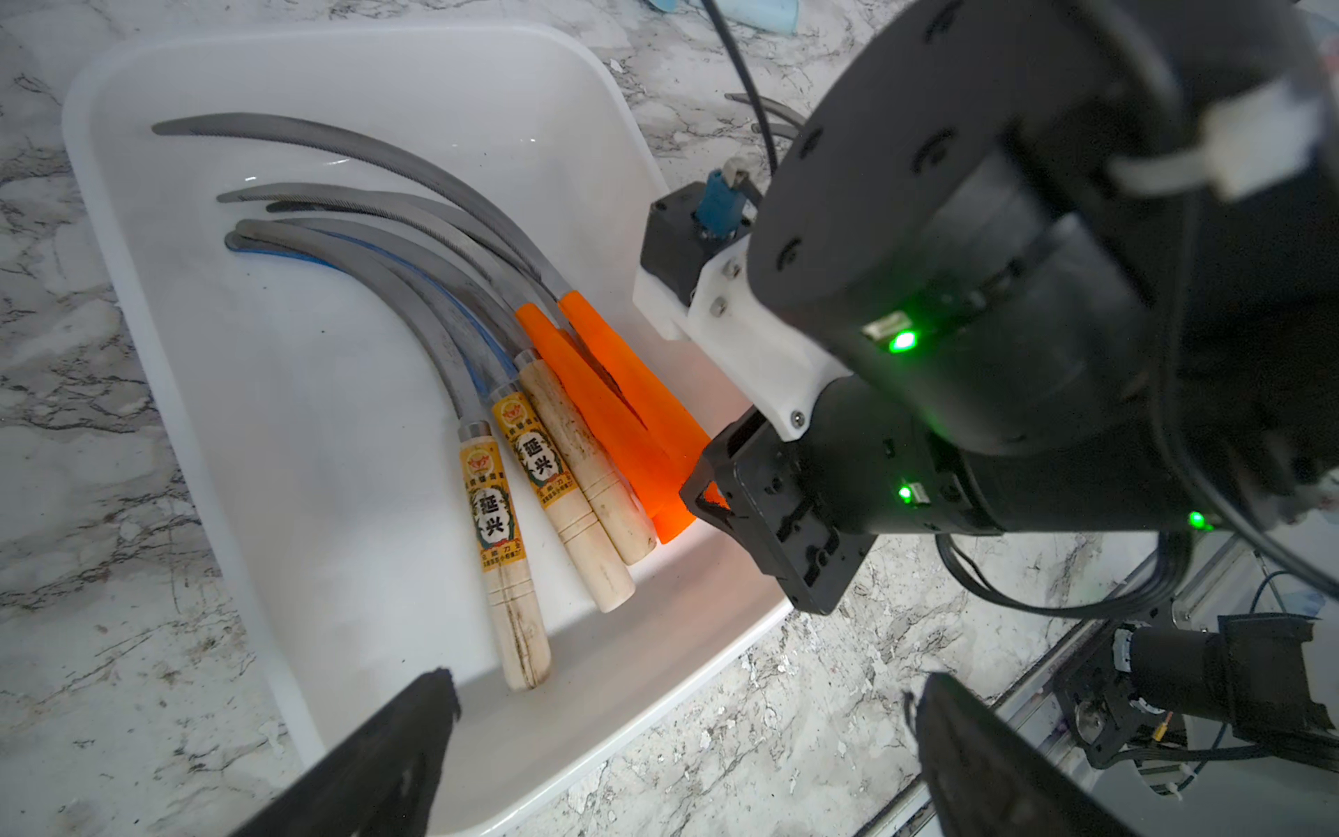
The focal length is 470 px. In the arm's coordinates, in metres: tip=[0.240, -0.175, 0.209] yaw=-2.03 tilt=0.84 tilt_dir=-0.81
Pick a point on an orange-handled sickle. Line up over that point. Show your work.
Orange-handled sickle: at (639, 457)
Spot straight below the gripper: (552, 622)
Offset right in the image ≈ 0.039 m
Offset up in the image ≈ 0.086 m
Image right, in the arm's axes = (cos(yaw), sin(yaw)) = (cos(-2.03), sin(-2.03)) = (-0.443, -0.896)
Image up, in the arm's axes = (-sin(yaw), cos(yaw)) = (0.896, -0.443)
Move = offset right * image right + offset up * image up = 0.039 * (-0.443, -0.896) + 0.086 * (0.896, -0.443) = (0.060, -0.073) m
Goal = tip + move = (0.240, -0.175) + (0.060, -0.073) = (0.300, -0.248) m
Distance to move = sqrt(0.060^2 + (-0.073)^2) = 0.094 m
Lined up to begin with (within 0.02 m)? 0.094 >= 0.02, so no
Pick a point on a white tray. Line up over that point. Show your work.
White tray: at (300, 396)
Spot straight below the gripper: (552, 622)
Offset right in the image ≈ -0.142 m
Offset up in the image ≈ 0.111 m
Image right, in the arm's axes = (cos(yaw), sin(yaw)) = (cos(-2.03), sin(-2.03)) = (-0.443, -0.896)
Image up, in the arm's axes = (-sin(yaw), cos(yaw)) = (0.896, -0.443)
Move = offset right * image right + offset up * image up = -0.142 * (-0.443, -0.896) + 0.111 * (0.896, -0.443) = (0.162, 0.078) m
Goal = tip + move = (0.240, -0.175) + (0.162, 0.078) = (0.402, -0.097) m
Distance to move = sqrt(0.162^2 + 0.078^2) = 0.180 m
Lined up to begin with (within 0.02 m)? 0.180 >= 0.02, so no
